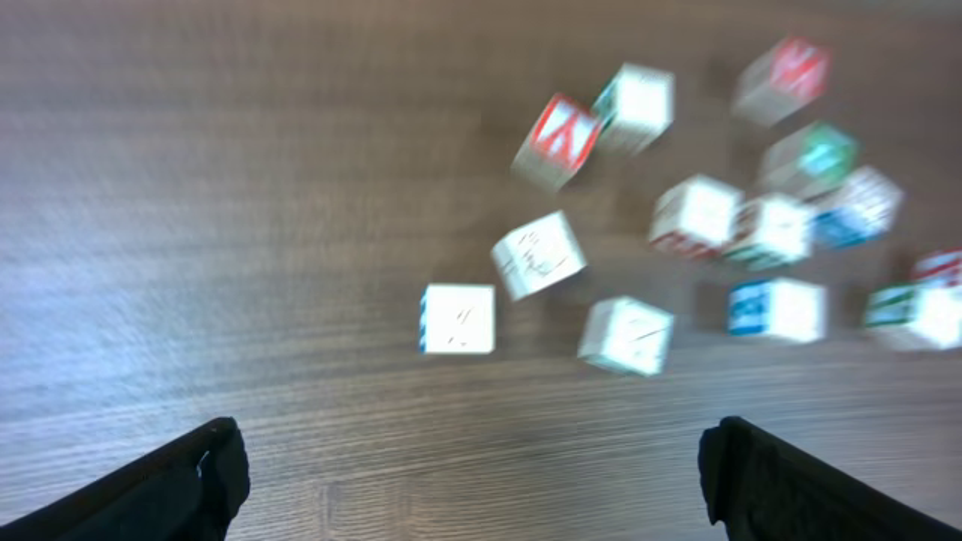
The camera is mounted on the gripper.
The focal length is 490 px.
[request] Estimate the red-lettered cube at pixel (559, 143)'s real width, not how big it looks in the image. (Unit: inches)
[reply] 1.2 in
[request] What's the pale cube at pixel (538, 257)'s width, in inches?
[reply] 1.6 in
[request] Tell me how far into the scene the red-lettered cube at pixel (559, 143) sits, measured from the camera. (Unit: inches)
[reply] 9.5 in
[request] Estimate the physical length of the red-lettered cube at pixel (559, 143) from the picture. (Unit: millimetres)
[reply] 44 mm
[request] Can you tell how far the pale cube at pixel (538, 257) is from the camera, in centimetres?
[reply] 22.8 cm
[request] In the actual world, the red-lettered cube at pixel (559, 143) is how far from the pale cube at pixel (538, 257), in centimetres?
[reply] 5.9 cm
